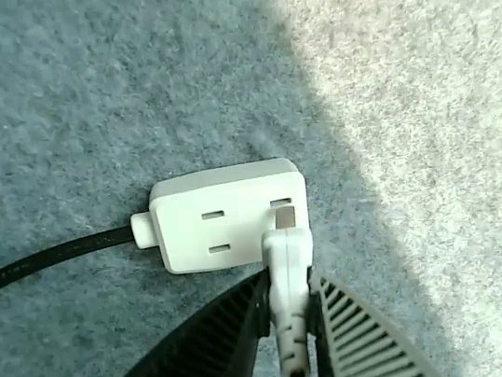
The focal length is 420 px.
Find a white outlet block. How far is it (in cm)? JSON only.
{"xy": [224, 218], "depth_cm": 13.5}
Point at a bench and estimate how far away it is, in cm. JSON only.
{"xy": [113, 83], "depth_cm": 12.9}
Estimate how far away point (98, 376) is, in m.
0.169
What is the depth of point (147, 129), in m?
0.136
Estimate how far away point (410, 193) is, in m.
0.171
